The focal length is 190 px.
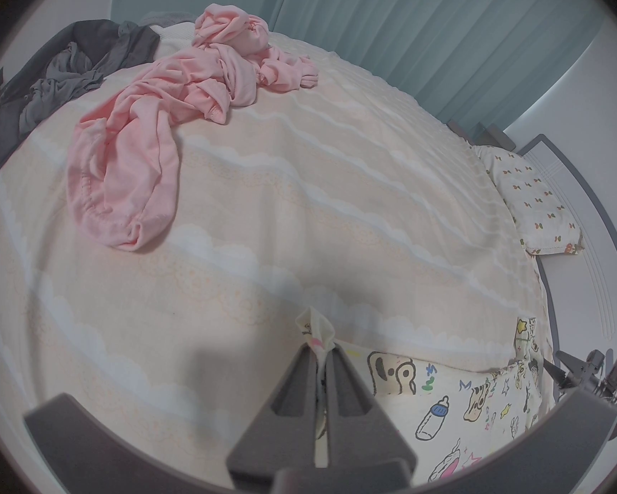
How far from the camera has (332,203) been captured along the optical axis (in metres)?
0.138

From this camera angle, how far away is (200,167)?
11.9cm

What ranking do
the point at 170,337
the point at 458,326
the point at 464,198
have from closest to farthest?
the point at 170,337
the point at 458,326
the point at 464,198

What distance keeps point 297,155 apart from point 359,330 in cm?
14.3

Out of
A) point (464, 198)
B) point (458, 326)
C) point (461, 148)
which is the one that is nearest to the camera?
point (458, 326)

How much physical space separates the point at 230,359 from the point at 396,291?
0.108 meters

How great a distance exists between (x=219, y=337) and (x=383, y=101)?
58.1cm

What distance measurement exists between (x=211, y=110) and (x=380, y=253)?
0.193m

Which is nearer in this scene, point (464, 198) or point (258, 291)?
point (258, 291)

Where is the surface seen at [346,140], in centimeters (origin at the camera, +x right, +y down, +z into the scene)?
(4.4, -12.8, 20.1)

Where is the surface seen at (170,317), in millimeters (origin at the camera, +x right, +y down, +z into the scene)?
(-69, 34, 76)

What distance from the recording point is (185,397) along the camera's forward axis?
0.062m

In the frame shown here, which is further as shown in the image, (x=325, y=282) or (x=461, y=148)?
(x=461, y=148)

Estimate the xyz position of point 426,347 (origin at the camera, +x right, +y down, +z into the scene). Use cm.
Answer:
(8.2, 7.0, 10.5)

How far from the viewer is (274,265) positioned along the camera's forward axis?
0.100m

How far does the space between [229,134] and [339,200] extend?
0.116 meters

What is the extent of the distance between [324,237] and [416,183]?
178 mm

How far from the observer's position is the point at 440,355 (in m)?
0.108

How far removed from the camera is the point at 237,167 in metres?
0.127

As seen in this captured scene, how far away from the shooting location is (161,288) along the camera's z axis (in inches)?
3.18

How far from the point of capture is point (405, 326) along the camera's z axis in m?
0.105

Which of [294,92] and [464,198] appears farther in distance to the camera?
[464,198]

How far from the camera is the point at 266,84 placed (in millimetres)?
198
